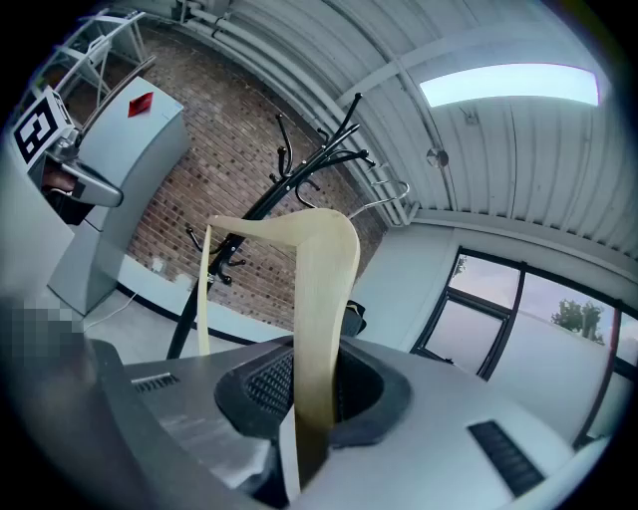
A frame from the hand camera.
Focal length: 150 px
| rack in view | Yes |
| estimated depth of the spot at pixel 239,179 | 1.21 metres |
